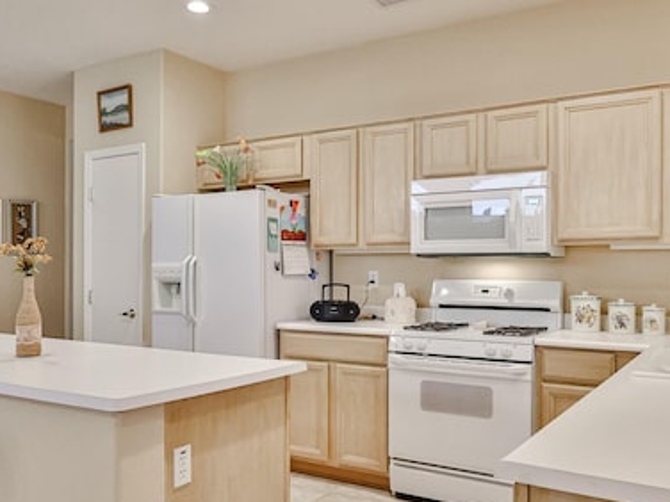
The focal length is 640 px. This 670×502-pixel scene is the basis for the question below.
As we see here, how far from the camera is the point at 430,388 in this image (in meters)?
3.35

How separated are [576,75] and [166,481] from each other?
3130mm

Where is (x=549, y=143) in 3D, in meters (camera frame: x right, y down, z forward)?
(1.13, -0.57, 3.43)

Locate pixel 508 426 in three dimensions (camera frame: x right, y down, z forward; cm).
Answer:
(84, 85, 311)

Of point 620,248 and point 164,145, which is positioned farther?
point 164,145

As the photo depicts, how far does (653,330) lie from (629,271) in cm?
36

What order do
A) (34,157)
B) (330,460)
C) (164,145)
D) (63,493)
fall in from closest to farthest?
(63,493)
(330,460)
(164,145)
(34,157)

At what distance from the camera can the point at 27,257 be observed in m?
2.45

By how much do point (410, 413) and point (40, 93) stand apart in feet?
13.9

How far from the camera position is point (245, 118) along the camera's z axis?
489 cm

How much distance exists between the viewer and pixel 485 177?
3537mm

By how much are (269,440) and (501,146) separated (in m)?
2.16

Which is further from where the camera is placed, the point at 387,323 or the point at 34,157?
the point at 34,157

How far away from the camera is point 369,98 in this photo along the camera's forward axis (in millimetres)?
4344

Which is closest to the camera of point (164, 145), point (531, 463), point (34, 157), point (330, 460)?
point (531, 463)

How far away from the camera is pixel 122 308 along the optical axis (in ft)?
14.9

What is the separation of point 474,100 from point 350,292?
4.87 feet

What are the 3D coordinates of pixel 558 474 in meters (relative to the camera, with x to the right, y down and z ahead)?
(0.38, 0.38, 1.09)

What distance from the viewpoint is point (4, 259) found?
5.29 meters

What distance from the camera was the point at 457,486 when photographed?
3.24m

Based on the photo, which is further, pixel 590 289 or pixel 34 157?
pixel 34 157

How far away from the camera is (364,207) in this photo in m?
3.99

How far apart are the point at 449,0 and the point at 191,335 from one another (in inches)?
99.2
